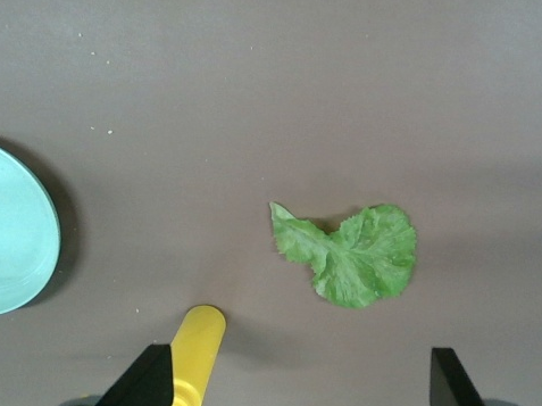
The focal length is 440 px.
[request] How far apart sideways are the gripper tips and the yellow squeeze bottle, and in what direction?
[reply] 12.3 centimeters left.
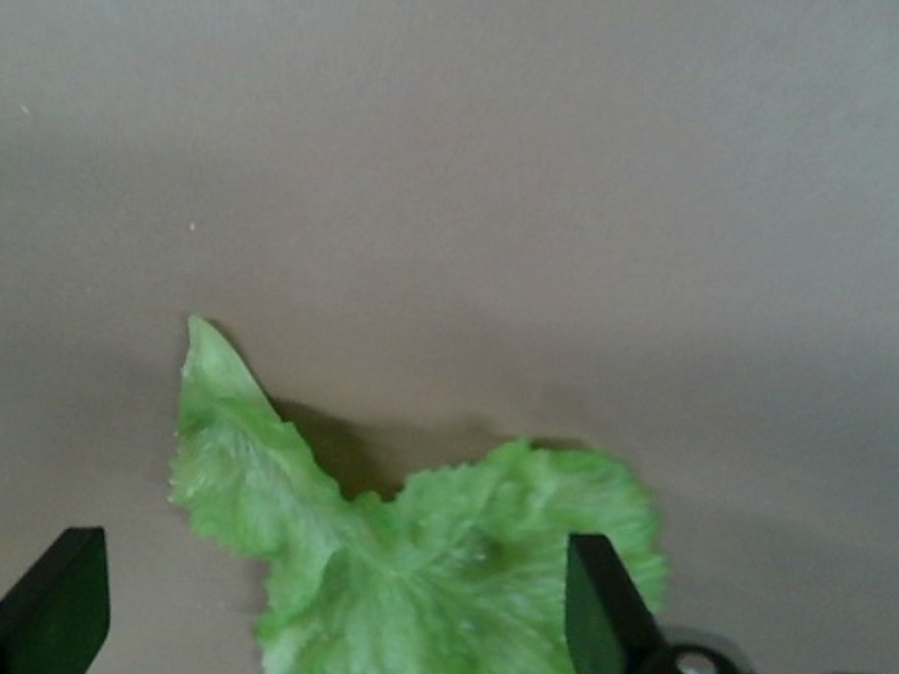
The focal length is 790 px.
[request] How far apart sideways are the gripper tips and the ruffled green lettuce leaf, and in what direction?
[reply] 1.6 centimeters right.
